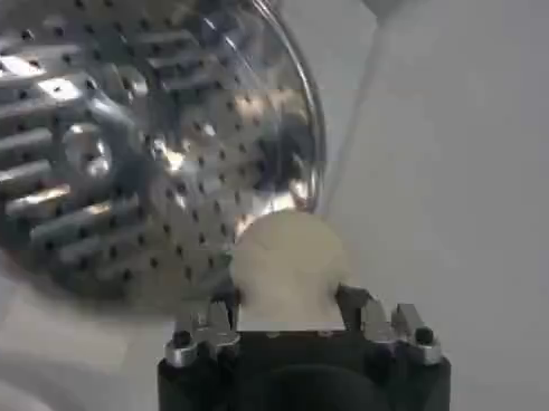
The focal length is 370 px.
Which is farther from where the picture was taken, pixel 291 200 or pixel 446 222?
pixel 446 222

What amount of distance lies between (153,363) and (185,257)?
189mm

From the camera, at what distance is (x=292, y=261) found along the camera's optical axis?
19.4 centimetres

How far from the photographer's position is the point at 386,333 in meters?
0.13

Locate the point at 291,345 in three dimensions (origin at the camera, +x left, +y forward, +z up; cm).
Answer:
(-0.6, 12.8, -4.9)

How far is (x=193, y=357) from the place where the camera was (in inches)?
4.77

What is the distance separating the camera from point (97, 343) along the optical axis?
0.805ft

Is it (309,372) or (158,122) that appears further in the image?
(158,122)

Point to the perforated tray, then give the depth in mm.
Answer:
(115, 145), 314 mm

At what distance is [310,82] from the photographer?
1.136 feet

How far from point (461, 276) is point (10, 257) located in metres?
0.40

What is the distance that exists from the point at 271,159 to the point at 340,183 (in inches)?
11.17

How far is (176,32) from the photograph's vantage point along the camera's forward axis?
0.35 meters

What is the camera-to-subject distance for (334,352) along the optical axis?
123 millimetres

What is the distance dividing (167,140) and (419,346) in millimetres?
283

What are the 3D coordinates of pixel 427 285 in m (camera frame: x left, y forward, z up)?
(-0.171, 0.405, -0.089)

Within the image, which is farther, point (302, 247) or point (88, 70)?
point (88, 70)

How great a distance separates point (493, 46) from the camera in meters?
0.50
